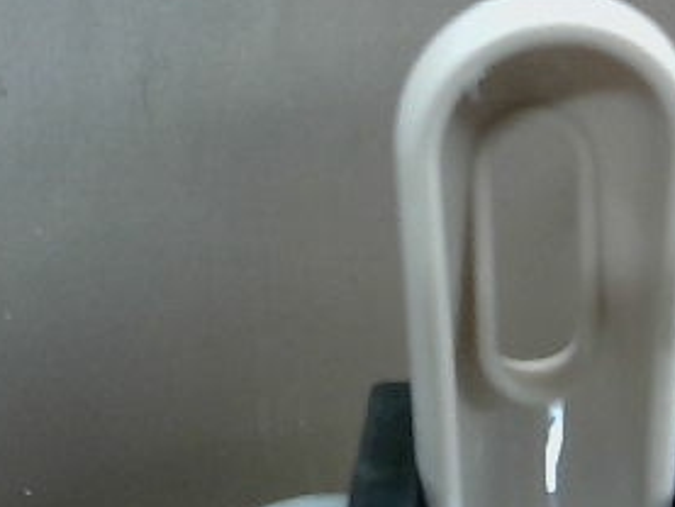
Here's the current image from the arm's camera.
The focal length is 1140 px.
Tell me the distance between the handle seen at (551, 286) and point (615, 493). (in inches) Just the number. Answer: 3.0
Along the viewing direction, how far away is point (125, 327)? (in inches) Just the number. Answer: 8.9
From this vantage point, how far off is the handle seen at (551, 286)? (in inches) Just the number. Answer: 8.6
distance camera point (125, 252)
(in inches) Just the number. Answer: 8.8
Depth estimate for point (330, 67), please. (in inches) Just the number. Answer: 8.6
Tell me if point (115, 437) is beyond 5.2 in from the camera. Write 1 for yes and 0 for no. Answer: 1
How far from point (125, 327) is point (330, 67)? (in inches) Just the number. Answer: 2.5
